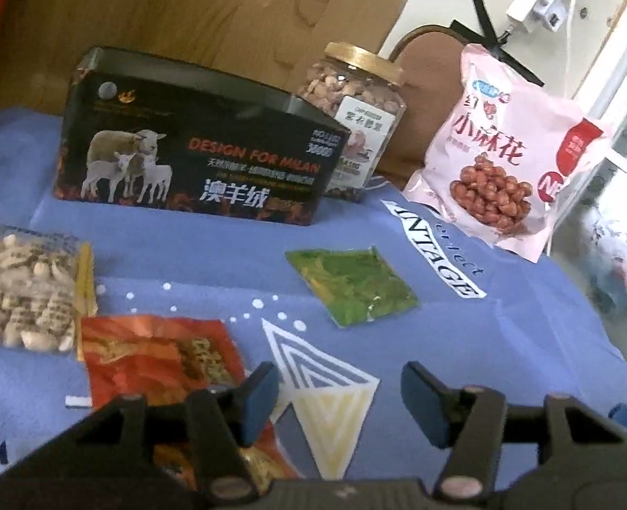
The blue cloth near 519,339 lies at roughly 0.283 m from the camera.
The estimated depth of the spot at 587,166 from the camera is 0.427 m.
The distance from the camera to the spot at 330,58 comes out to 0.361 m.
